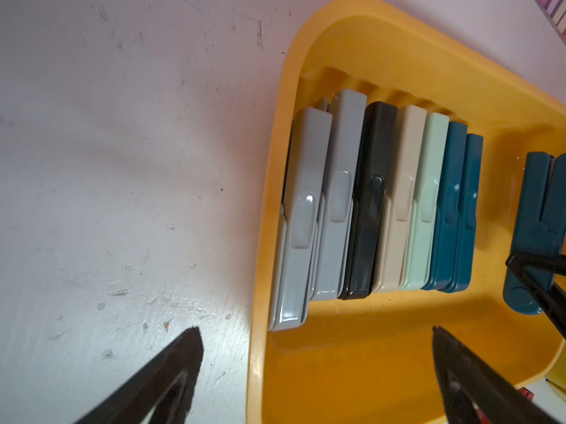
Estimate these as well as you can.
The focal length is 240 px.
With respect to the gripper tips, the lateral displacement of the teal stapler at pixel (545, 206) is 21.3 cm right.
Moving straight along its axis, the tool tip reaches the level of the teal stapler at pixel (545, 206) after 13.2 cm.
